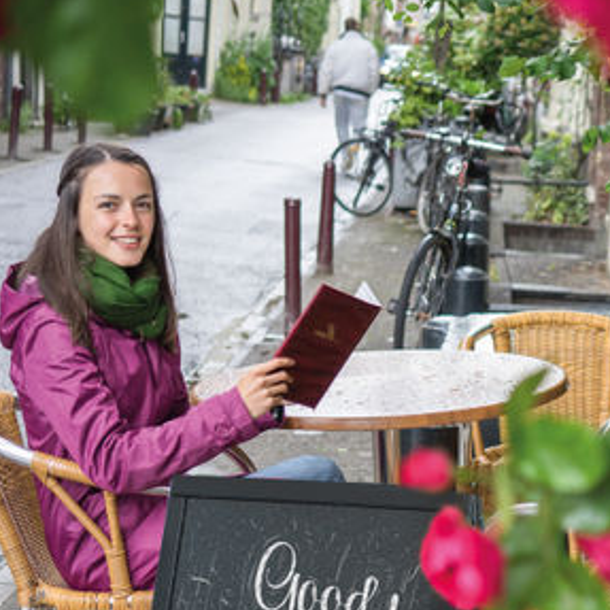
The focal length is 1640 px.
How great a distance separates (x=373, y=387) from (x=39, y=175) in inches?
640

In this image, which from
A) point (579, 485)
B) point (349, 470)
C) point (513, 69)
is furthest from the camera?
point (349, 470)

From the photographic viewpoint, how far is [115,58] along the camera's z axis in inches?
26.5

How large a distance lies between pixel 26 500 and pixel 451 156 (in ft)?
32.6

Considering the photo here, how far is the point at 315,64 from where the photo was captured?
53566 mm

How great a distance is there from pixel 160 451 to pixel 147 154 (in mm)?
19923

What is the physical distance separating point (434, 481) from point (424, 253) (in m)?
8.58

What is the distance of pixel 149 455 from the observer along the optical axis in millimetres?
3715

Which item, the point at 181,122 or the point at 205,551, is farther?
the point at 181,122

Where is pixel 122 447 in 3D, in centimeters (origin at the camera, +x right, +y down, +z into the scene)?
(-41, 32, 373)

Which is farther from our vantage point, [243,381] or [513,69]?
[513,69]

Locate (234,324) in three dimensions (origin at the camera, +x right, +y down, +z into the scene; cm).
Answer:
(-47, 13, 1110)

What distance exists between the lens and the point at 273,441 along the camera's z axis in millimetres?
7936

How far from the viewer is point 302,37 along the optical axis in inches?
2034

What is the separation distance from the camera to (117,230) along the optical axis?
4.02 meters

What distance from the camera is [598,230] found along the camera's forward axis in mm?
13854

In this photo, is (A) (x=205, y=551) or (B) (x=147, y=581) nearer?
(A) (x=205, y=551)

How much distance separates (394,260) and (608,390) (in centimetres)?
877

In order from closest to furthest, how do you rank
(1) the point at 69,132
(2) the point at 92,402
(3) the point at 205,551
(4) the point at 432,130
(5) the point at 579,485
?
(5) the point at 579,485
(3) the point at 205,551
(2) the point at 92,402
(4) the point at 432,130
(1) the point at 69,132

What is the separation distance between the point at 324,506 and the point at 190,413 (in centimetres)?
69

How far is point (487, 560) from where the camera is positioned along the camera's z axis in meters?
1.04

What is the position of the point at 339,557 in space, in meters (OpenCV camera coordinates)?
(0.06, 0.48, 3.07)

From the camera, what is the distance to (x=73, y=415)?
12.3ft
